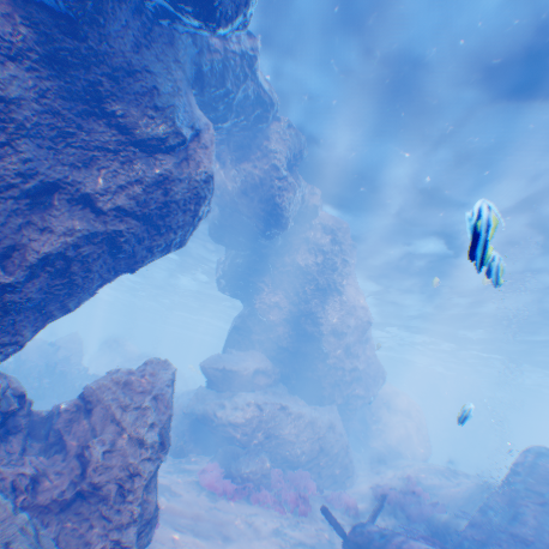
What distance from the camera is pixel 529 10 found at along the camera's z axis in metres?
8.58

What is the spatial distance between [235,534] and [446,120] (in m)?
14.0

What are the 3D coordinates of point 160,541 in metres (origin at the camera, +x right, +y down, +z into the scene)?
(-2.69, 6.32, 8.92)

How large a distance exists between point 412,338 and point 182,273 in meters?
24.5

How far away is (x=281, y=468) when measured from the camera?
52.8ft

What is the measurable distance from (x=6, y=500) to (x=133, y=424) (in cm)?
242

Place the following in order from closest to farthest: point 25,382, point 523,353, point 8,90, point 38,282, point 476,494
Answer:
point 8,90 < point 38,282 < point 476,494 < point 25,382 < point 523,353

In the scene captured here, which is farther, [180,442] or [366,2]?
[180,442]

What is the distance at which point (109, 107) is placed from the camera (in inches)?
268

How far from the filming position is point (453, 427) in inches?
1884

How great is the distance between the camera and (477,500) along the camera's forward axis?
14.3 m

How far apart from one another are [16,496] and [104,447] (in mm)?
1442

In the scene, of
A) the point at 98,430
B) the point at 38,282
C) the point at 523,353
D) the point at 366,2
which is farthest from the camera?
the point at 523,353

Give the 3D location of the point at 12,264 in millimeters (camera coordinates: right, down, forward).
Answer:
(-3933, -138, 5998)

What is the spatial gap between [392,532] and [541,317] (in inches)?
867

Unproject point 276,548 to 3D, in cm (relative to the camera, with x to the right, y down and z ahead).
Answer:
(7, 790, 1069)

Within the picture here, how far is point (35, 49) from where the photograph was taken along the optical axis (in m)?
5.79

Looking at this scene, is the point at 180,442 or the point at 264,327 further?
the point at 264,327

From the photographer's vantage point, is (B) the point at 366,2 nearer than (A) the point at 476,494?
Yes

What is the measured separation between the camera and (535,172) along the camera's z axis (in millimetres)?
12988

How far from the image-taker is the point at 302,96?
12.8 m

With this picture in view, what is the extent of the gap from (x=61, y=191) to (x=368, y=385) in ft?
66.2

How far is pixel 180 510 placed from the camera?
10.9 metres
